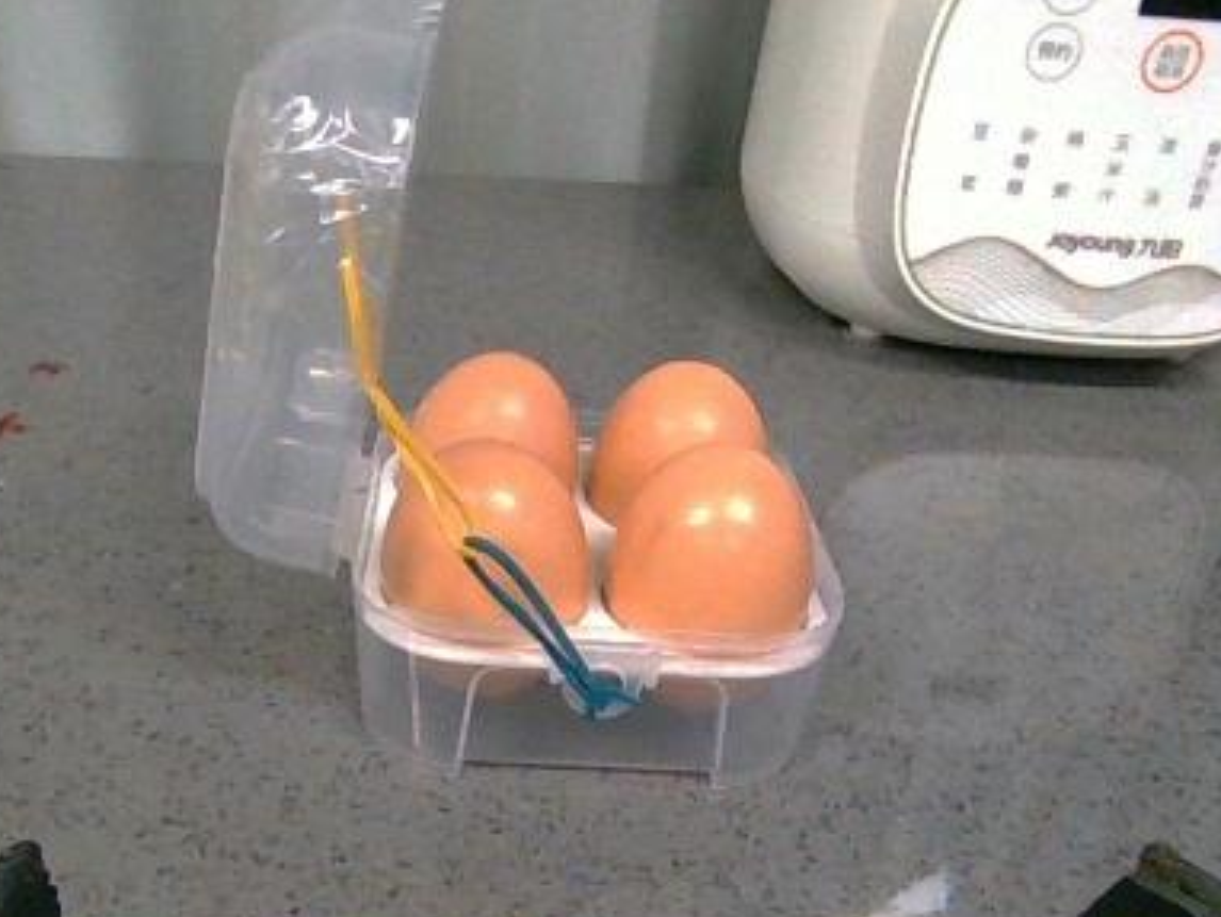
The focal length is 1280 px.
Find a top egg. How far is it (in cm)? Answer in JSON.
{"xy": [503, 397], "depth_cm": 28.5}
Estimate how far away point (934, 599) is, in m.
0.34
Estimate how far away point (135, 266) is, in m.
0.53
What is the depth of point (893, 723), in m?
0.29
